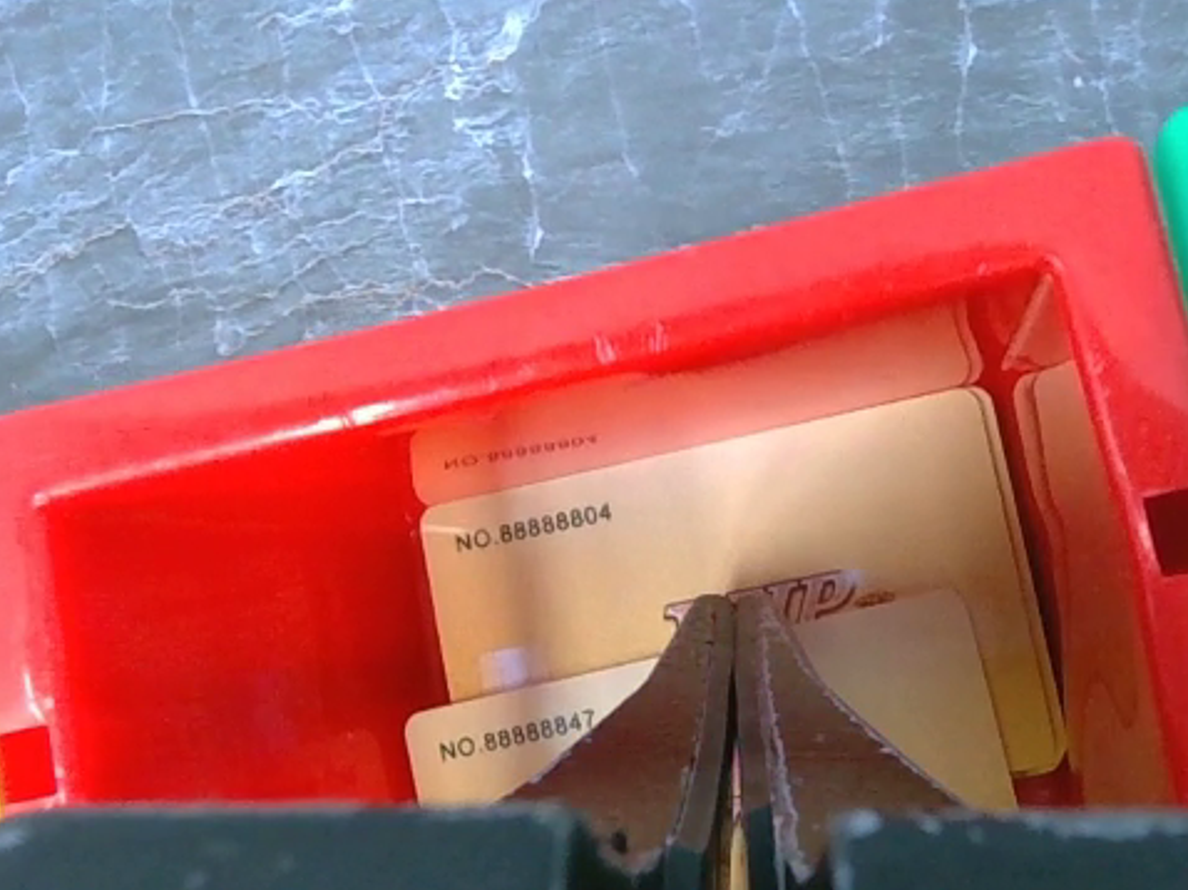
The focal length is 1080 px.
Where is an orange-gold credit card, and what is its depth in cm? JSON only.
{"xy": [615, 421], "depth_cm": 15.5}
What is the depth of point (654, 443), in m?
0.158
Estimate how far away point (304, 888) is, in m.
0.032
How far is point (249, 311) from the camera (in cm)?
19.1
